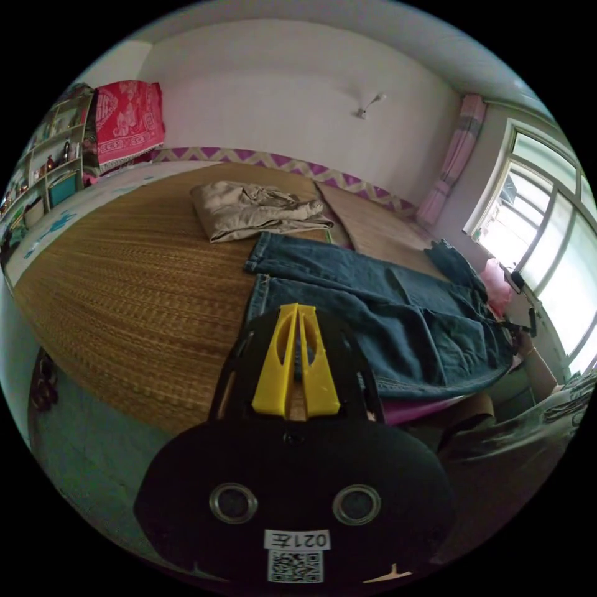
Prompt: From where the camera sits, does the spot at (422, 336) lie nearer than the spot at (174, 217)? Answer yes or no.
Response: Yes

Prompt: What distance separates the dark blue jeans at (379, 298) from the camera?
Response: Estimated at 47.7 cm.

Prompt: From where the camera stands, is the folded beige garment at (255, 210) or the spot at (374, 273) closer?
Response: That's the folded beige garment at (255, 210).

